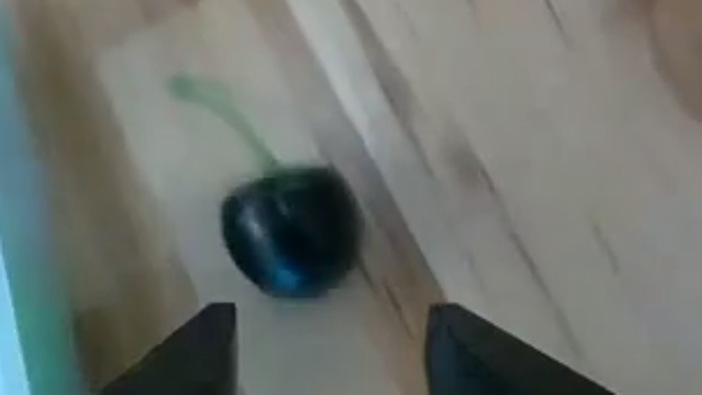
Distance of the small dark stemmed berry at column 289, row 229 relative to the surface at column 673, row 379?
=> Somewhere around 0.075 m.
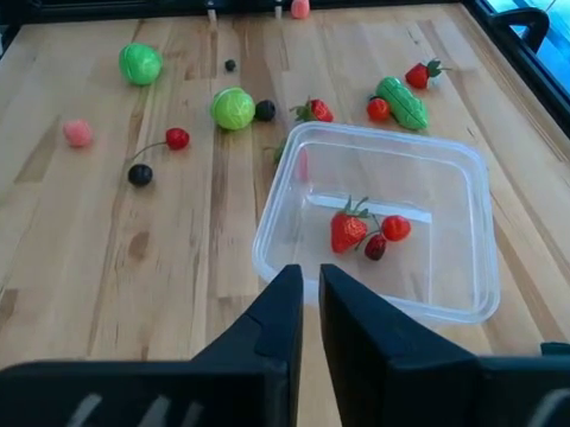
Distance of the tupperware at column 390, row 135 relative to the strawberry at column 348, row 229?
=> Somewhere around 0.091 m.
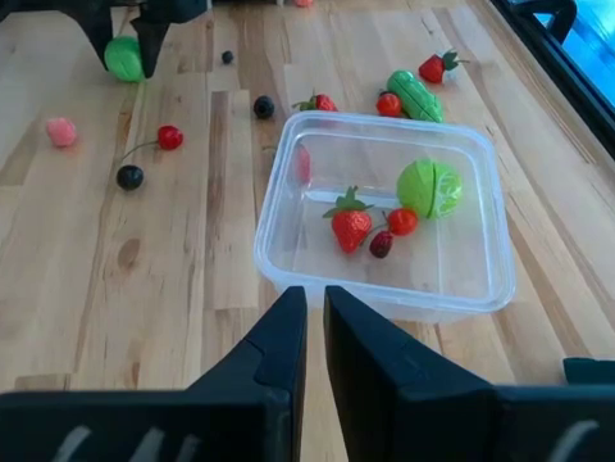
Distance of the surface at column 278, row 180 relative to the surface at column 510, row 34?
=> Somewhere around 0.440 m.
